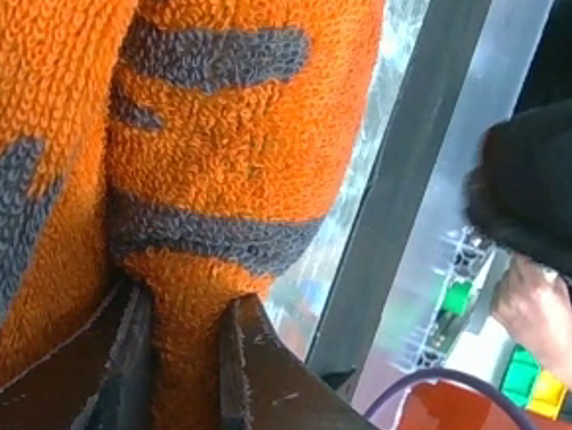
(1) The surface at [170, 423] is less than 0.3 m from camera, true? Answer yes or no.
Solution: yes
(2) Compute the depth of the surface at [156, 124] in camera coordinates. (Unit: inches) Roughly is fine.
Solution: 4 in
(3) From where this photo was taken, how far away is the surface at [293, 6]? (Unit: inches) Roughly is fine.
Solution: 4 in
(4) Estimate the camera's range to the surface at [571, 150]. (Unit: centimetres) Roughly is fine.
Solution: 10 cm
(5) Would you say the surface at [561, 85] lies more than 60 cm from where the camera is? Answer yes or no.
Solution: yes
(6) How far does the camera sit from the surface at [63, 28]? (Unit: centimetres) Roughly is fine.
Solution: 9 cm
